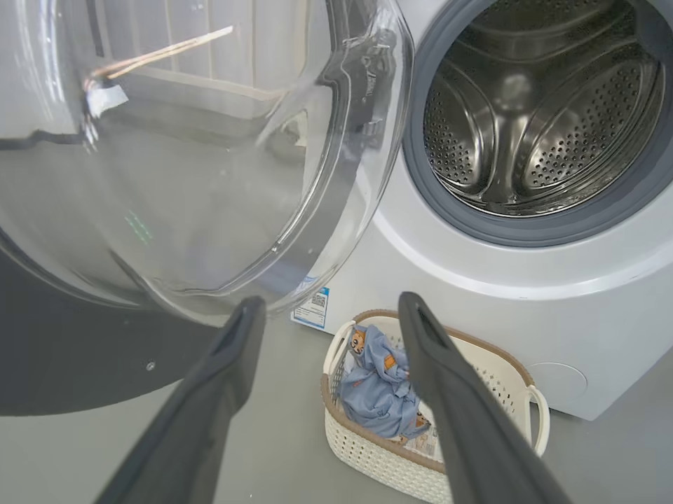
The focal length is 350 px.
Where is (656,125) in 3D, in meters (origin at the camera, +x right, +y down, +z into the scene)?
(0.353, -0.140, 0.364)

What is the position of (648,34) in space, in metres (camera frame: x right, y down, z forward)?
(0.313, -0.219, 0.324)

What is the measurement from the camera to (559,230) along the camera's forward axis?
442 mm

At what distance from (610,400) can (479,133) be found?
1.726 feet

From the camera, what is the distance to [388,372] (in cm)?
47.1

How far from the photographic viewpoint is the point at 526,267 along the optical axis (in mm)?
483

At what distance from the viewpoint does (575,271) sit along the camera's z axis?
1.513ft

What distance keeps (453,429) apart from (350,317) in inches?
22.06

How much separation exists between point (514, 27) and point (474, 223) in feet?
1.161

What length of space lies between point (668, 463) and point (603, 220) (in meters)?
0.464

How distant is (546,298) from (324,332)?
0.390 meters

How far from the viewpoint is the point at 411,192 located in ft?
1.573

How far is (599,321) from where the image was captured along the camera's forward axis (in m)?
0.470

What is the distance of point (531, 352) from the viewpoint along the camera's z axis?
535mm

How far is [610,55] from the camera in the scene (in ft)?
1.825

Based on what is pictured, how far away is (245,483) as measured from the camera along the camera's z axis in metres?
0.459

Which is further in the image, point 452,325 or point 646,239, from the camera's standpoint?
point 452,325

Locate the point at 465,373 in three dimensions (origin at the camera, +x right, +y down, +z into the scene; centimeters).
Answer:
(2.7, 2.6, 7.4)

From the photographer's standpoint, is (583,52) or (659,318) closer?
(659,318)

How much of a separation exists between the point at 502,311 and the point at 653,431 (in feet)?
1.319
